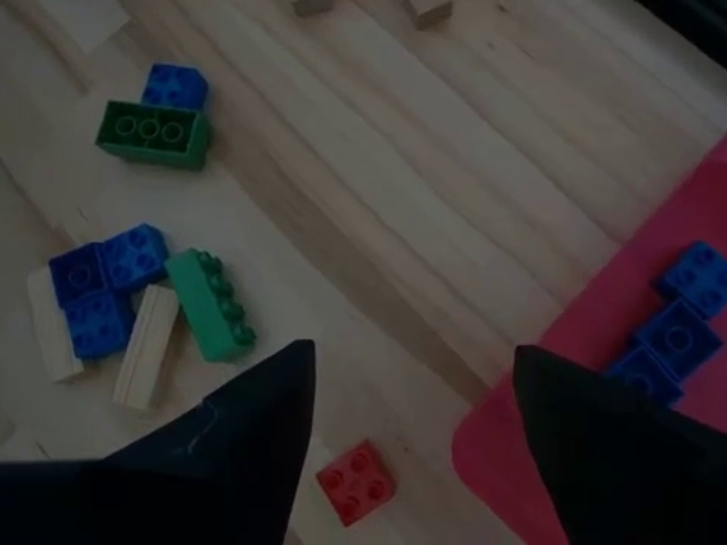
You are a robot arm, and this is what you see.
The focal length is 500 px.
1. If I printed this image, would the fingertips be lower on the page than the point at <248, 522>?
No
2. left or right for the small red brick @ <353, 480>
Left
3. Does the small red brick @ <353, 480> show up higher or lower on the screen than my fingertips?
Lower
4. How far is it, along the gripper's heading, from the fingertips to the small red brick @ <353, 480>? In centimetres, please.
11.2 centimetres
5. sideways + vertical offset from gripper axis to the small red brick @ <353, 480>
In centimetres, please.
Left: 2.2 centimetres; down: 14.0 centimetres
